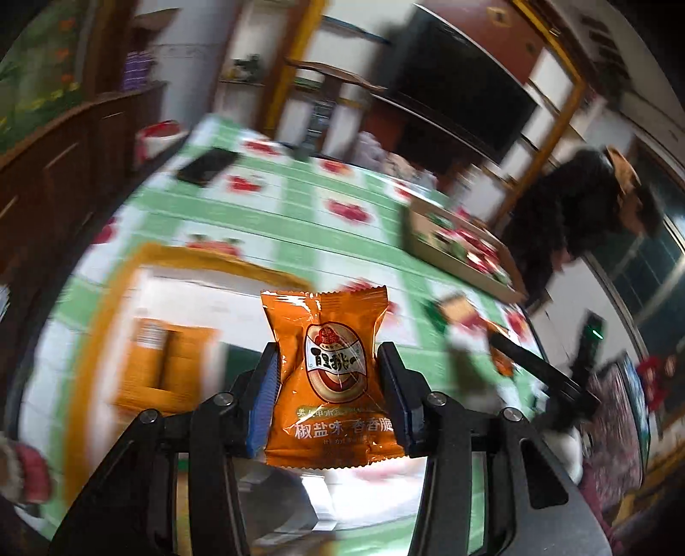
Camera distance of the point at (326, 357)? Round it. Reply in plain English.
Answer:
The range from the camera to the point at (326, 357) is 11 cm.
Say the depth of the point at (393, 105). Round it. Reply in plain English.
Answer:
The camera sees the point at (393, 105) at a depth of 137 cm.
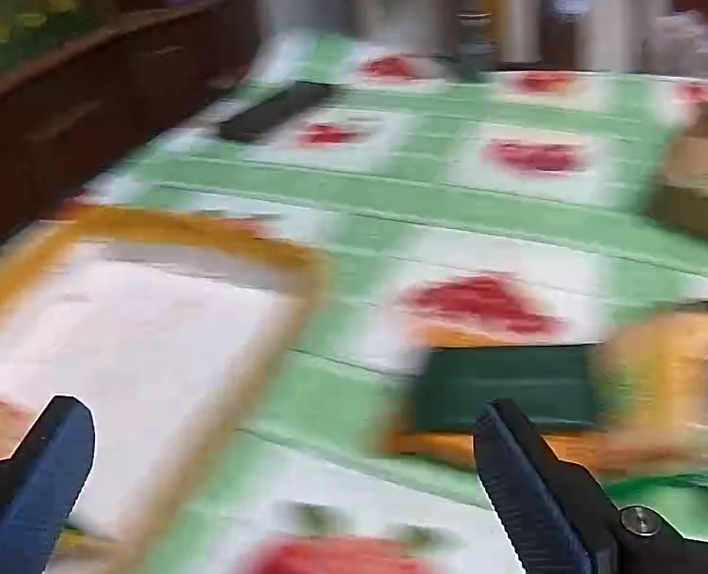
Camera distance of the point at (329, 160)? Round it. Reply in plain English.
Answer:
The range from the camera to the point at (329, 160) is 50 cm.
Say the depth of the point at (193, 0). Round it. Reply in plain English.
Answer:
The camera sees the point at (193, 0) at a depth of 146 cm.
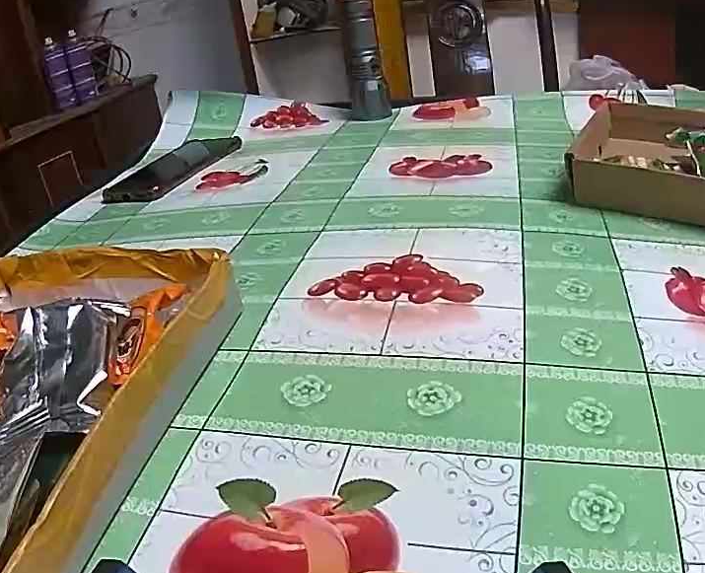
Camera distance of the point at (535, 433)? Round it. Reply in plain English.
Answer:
The range from the camera to the point at (535, 433) is 23 cm.
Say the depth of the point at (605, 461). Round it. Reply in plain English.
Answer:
The camera sees the point at (605, 461) at a depth of 21 cm.
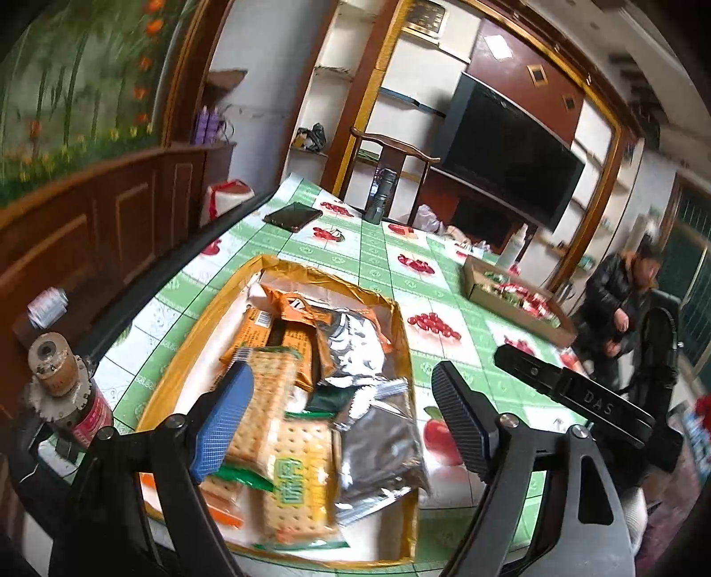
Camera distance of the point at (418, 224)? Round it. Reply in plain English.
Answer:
The range from the camera to the point at (418, 224) is 159 cm.
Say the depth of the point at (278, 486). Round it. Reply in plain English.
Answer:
The camera sees the point at (278, 486) at a depth of 14 cm.
